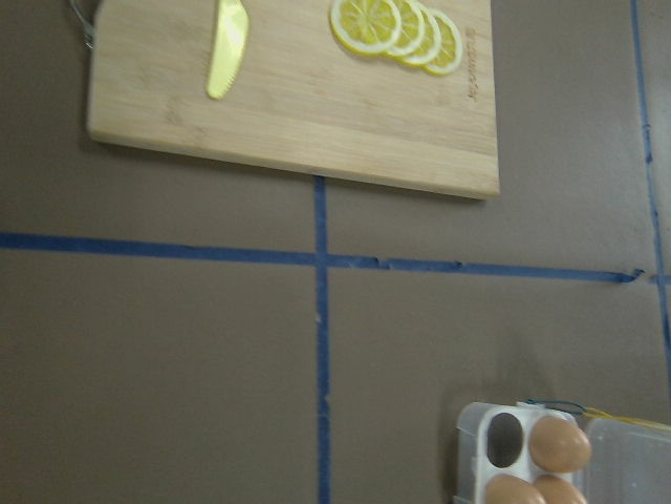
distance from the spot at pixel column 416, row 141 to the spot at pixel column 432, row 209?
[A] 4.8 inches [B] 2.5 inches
B
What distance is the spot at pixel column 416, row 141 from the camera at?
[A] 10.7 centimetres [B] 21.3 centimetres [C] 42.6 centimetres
C
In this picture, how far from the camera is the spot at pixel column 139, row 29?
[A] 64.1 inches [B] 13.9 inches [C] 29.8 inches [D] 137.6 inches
B
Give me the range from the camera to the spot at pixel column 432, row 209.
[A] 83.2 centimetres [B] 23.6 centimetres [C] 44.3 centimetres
C
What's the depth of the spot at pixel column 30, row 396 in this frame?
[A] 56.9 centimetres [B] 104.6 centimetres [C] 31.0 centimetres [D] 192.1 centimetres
C
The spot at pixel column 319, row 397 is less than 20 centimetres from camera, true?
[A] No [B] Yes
A
